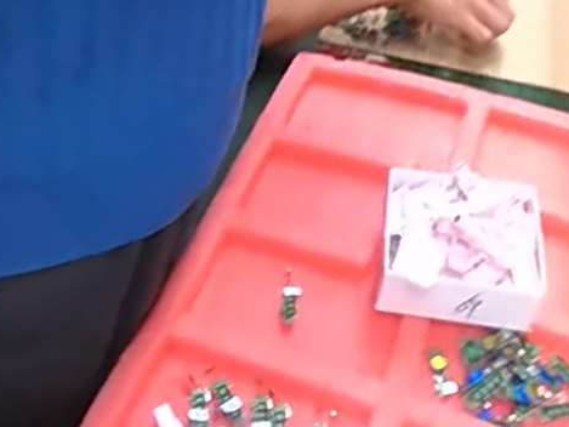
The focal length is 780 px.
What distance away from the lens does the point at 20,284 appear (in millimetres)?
418

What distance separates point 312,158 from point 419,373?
0.220 m

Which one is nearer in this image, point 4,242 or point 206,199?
point 4,242

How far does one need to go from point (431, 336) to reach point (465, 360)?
0.095 ft

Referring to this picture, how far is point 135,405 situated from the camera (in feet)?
1.674

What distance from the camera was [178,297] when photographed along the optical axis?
0.576 m

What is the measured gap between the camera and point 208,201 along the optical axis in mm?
626

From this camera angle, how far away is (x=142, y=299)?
20.33 inches

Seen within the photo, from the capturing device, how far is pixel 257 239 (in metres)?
0.619

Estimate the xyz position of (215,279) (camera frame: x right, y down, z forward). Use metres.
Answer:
(-0.053, 0.050, 0.592)

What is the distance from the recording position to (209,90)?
16.42 inches

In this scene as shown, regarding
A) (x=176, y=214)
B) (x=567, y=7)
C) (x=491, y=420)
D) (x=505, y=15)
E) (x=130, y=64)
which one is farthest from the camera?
(x=567, y=7)

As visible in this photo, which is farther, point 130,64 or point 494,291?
point 494,291

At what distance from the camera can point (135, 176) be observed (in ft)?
1.375

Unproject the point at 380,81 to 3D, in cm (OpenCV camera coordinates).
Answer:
(9.2, -12.7, 74.7)

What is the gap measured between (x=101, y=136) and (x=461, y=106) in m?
0.423

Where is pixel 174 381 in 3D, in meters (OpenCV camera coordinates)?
(-0.076, 0.115, 0.531)

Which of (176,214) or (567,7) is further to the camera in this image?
(567,7)

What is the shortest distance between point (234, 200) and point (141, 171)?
0.230m

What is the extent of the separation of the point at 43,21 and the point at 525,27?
0.702m

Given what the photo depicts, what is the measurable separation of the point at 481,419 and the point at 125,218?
0.273 metres

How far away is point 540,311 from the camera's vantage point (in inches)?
22.91

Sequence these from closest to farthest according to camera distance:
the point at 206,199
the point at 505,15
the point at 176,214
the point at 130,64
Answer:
the point at 130,64 < the point at 176,214 < the point at 206,199 < the point at 505,15
